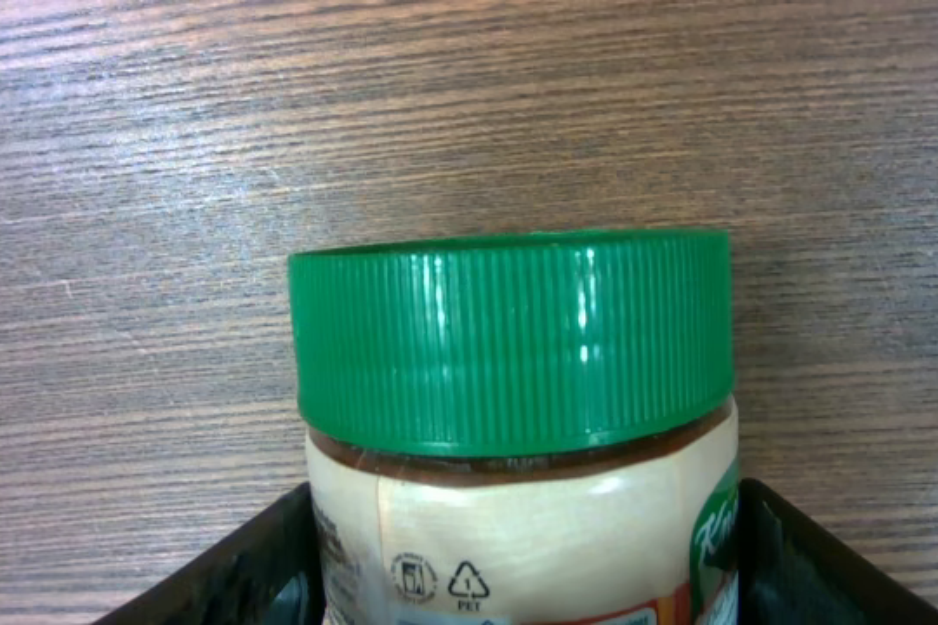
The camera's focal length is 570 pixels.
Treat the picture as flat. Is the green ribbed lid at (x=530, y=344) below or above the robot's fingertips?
Above.
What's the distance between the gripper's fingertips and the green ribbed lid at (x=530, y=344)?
1.8 inches.
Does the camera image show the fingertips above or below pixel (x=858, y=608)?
Above.
